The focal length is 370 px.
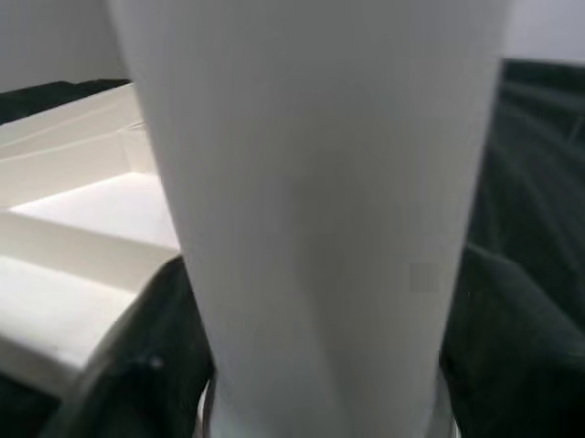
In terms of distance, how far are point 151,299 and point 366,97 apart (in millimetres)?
46

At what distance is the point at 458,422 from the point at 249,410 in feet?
0.122

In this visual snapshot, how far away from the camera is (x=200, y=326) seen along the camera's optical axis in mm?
64

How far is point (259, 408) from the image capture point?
2.45 inches

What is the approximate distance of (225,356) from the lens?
6.2cm

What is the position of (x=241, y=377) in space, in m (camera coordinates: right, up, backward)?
(-0.009, -0.027, -0.061)

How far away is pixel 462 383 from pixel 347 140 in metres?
0.049

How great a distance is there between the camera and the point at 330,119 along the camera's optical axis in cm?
4.6

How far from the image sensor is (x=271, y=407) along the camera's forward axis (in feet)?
0.200

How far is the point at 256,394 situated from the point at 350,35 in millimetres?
56

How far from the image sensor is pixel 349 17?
0.041 meters

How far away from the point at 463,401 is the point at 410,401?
0.036ft

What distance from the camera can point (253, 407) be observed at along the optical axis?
0.206ft

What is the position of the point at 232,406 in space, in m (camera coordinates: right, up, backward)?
(-0.011, -0.035, -0.066)

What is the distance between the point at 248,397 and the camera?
0.062m

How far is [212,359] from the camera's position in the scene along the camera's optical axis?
6.5 cm

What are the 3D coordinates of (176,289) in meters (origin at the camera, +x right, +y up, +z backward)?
(-0.020, -0.013, -0.064)
